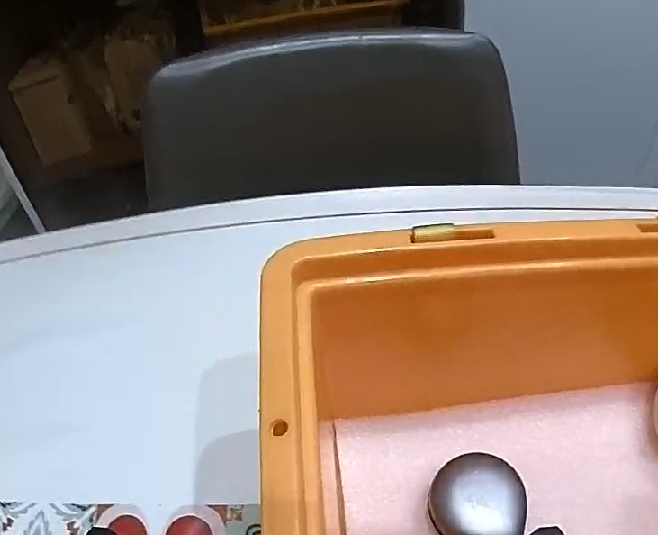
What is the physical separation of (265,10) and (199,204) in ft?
1.758

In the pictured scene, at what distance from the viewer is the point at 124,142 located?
1083 millimetres

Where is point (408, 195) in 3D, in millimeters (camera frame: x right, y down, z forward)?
(73, -68, 514)

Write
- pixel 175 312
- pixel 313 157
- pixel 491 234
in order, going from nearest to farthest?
pixel 491 234, pixel 175 312, pixel 313 157

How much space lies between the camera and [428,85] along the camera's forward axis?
53.6cm

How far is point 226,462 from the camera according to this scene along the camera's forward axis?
33.9cm

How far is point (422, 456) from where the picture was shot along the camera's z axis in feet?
1.040

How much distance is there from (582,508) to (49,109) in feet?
3.648

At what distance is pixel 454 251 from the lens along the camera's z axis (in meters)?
0.253

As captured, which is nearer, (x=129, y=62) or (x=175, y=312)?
(x=175, y=312)

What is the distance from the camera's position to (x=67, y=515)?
31.8 centimetres

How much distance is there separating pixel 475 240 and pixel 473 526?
14.8 centimetres

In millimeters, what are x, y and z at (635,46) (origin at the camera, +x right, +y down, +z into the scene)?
(507, -403, 788)

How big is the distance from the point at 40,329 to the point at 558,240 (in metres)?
0.420

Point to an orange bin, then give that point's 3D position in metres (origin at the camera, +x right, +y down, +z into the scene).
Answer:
(282,332), at (-0.019, 0.026, 0.223)

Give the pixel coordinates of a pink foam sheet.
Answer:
(601,494)

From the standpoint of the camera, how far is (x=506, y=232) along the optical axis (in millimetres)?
255

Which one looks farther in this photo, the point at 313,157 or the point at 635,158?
the point at 635,158

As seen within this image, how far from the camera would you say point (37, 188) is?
1064 mm
